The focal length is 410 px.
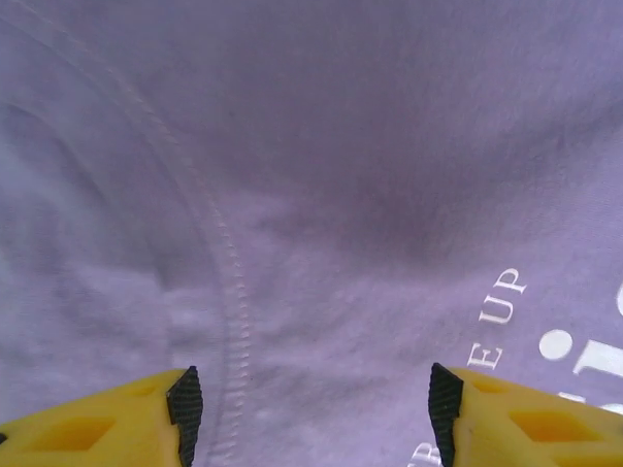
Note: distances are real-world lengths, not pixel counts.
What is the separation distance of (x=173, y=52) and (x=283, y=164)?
0.04 metres

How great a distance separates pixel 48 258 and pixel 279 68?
86 millimetres

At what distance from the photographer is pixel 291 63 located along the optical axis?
0.347 feet

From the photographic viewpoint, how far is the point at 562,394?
0.14m

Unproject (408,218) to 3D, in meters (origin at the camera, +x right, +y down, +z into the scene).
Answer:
(0.028, -0.004, 0.118)

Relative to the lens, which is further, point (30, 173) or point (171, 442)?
point (30, 173)

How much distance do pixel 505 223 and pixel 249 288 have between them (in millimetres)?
79

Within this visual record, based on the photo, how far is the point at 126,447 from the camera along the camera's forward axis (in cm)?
6.0

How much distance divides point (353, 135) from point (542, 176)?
5.6 centimetres

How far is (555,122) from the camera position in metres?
0.11

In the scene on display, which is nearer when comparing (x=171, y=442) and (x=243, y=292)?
(x=171, y=442)

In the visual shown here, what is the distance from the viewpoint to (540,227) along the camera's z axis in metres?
0.12

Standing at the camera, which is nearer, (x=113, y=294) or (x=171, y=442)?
(x=171, y=442)

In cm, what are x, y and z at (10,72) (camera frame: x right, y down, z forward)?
(-7.8, -4.2, 10.4)

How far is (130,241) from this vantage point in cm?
11.7

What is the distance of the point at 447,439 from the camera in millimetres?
83

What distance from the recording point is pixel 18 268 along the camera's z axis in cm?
11.8

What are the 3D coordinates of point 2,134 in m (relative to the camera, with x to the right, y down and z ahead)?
(-0.084, -0.027, 0.108)

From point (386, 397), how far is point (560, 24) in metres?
0.12

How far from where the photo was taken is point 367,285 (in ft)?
0.41

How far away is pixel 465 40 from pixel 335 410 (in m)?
0.12
